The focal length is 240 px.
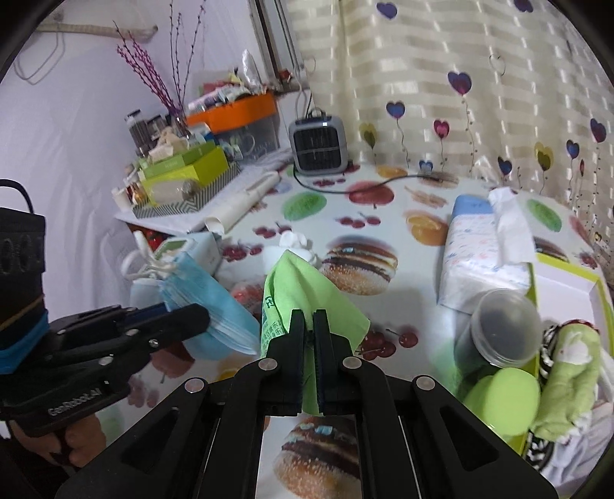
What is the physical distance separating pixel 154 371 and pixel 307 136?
49.0 centimetres

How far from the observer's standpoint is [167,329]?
0.11 meters

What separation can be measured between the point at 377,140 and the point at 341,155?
0.528 ft

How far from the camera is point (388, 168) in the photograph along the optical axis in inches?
19.02

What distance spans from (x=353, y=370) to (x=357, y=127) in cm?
62.5

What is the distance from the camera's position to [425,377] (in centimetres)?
6.6

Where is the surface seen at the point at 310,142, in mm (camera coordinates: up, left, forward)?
(242, -11, 456)

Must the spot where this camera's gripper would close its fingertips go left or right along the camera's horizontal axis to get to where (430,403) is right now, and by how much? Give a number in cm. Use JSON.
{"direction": "right", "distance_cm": 3.7}

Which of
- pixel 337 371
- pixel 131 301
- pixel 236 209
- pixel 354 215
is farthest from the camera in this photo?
pixel 236 209

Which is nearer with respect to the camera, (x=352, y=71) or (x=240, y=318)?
(x=240, y=318)

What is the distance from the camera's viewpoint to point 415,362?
7.14 inches

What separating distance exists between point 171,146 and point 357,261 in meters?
0.59

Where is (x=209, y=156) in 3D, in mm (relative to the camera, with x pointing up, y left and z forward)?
(278, 265, 572)

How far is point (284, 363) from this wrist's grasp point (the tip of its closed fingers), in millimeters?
49

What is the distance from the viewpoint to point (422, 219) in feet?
1.07

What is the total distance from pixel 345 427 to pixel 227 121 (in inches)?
28.70

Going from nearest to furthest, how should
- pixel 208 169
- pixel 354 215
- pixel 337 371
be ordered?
pixel 337 371 < pixel 354 215 < pixel 208 169

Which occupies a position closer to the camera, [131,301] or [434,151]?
[131,301]

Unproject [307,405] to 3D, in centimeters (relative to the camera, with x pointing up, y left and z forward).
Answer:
(-7.7, -0.1, 10.5)

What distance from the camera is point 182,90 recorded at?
0.64 m

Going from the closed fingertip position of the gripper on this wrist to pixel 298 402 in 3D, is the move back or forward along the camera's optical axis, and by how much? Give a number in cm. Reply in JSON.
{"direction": "back", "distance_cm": 6.4}

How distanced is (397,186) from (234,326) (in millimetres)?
395

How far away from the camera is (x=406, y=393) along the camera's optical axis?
6.4cm

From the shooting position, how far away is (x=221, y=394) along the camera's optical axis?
0.215ft

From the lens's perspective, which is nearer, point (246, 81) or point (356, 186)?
point (356, 186)

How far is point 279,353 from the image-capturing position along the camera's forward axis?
0.09 metres

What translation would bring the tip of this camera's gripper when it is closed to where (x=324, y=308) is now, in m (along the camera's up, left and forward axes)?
(0.007, -0.010, 0.008)
